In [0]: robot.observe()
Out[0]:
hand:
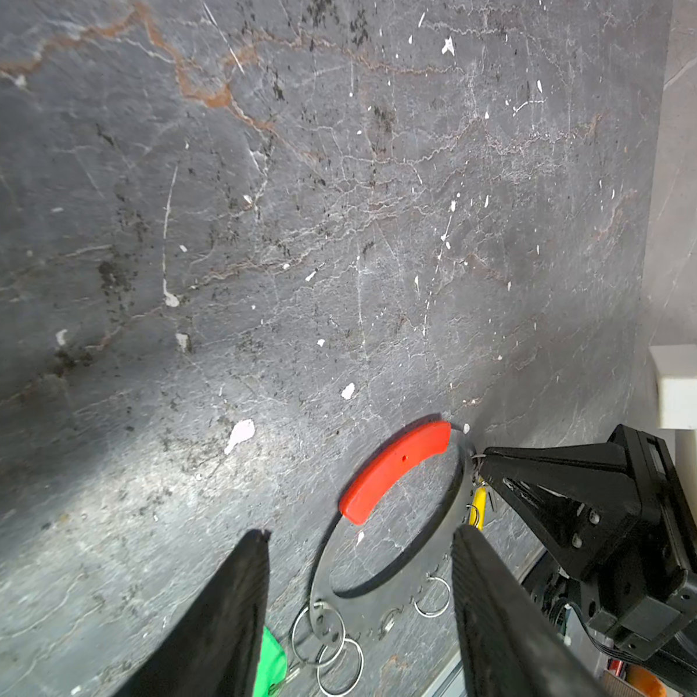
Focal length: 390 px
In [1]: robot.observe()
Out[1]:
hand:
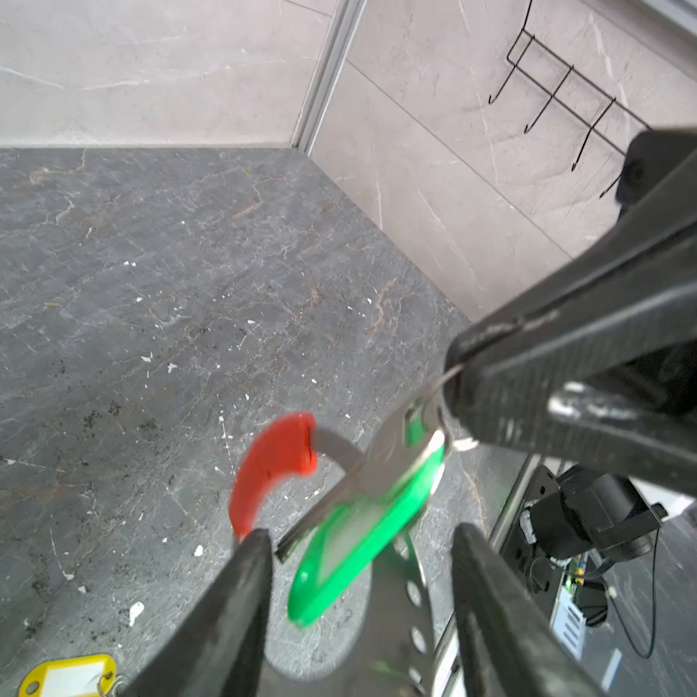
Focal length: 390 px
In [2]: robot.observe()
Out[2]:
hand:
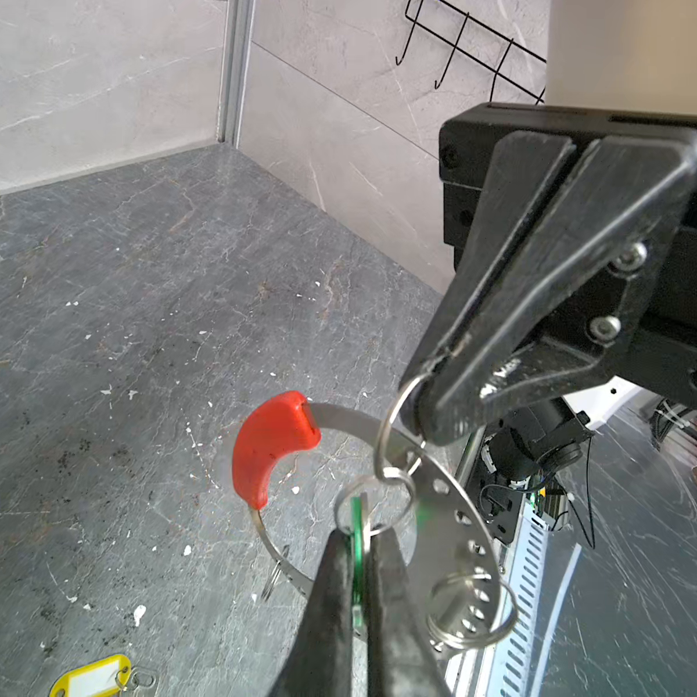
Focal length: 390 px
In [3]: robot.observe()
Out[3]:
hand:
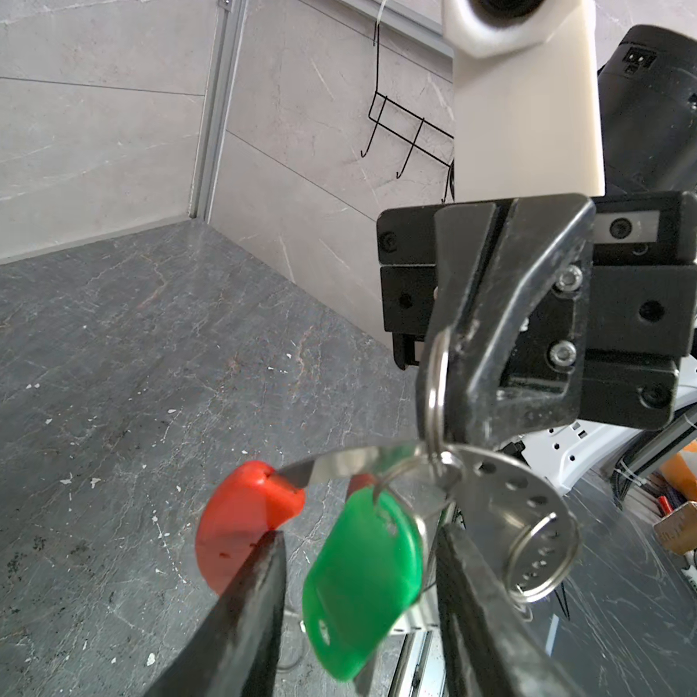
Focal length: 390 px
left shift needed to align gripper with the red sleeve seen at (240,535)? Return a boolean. true
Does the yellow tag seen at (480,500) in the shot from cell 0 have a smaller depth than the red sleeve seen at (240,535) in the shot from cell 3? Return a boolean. false
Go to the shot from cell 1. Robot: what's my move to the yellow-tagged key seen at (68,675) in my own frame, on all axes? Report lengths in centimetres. left: 18.1, down: 19.9, forward: 6.7
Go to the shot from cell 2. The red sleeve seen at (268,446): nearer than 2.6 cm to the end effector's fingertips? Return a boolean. false
